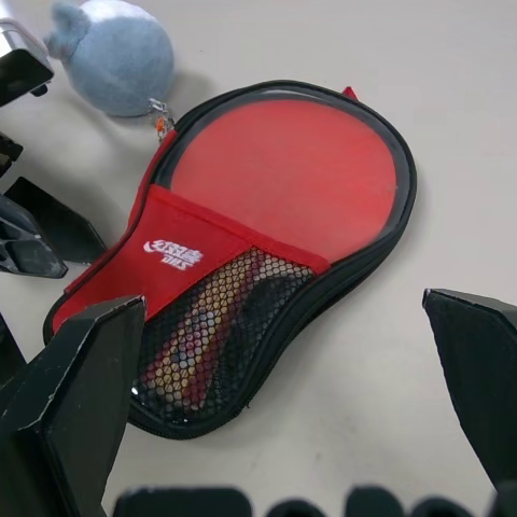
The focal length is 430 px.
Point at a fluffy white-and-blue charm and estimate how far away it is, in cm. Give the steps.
Position in the image: (114, 49)
Opposite edges: (57, 58), (172, 58)
Apparent span = 172 - 57 = 115 px
True span ~ 8.3 cm
Distance = focal length * true span / apparent span = 430 * 8.3 / 115 = 31.0 cm
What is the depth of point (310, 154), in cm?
29.3
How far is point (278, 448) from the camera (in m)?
0.203
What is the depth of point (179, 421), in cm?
20.4
